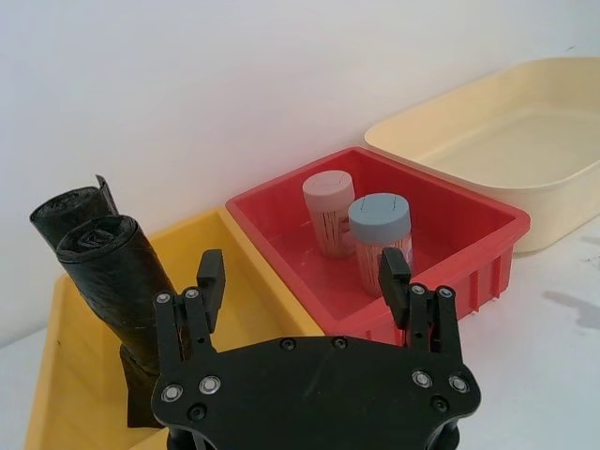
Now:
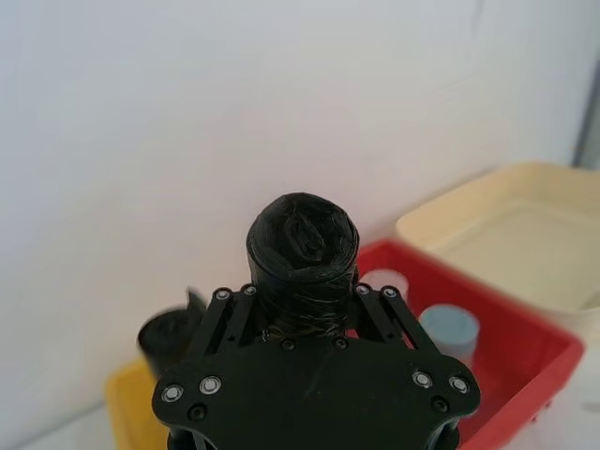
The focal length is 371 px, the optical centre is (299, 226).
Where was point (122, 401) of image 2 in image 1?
[53, 328]
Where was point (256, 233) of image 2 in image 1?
moved
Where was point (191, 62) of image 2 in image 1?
[91, 15]
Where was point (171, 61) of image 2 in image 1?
[69, 16]
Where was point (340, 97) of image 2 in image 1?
[263, 40]
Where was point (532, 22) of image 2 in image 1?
out of view
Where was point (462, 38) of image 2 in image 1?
out of view
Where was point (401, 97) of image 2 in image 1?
[335, 35]
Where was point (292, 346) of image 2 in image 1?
on the gripper
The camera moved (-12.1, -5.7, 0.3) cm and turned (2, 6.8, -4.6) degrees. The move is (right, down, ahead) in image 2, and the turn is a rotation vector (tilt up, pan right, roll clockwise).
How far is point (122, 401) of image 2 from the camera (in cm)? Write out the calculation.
In image 1: (53, 328)
Lens distortion: small
Corrected for the turn = (53, 328) rotated by (-2, -6.8, 4.6) degrees = (-28, 328)
Parallax in x = -28 − 122 = -150 px
Pixels from centre = -28 − 299 = -327 px
Depth = (focal length × move right − pixels from centre × move ahead) / parallax = (371 × (-12.1) − (-327) × 0.3) / (-150) = (-4489.1 − (-98.1)) / (-150) = -4391 / (-150) = 29.3 cm
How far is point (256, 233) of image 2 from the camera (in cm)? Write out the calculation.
In image 1: it moved, so can't triangulate
Depth by eye ≈ 14.3 cm
